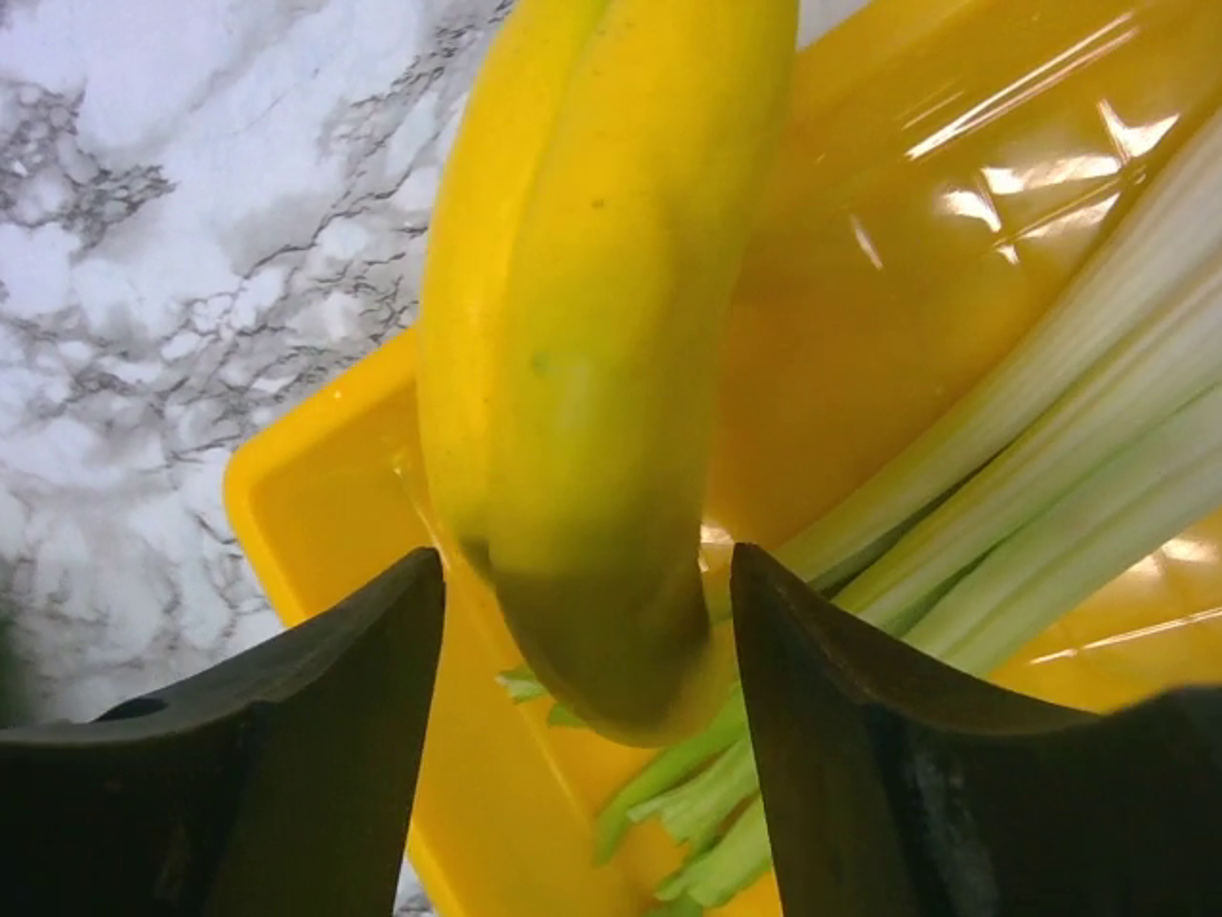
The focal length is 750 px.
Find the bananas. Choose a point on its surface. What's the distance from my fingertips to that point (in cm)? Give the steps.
Where the fingertips would meet: at (585, 562), depth ≈ 14.9 cm
Bananas: at (594, 287), depth ≈ 10.1 cm
Forward = object depth - fingertip depth = 10.1 - 14.9 = -4.8 cm
Right of the fingertips ≈ 0.3 cm
Down from the fingertips ≈ -4.3 cm
Distance = √(forward² + right² + down²) = √((-4.8)² + 0.3² + (-4.3)²) = 6.5 cm
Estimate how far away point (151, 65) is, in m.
0.272
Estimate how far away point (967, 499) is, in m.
0.172
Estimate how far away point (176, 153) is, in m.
0.276
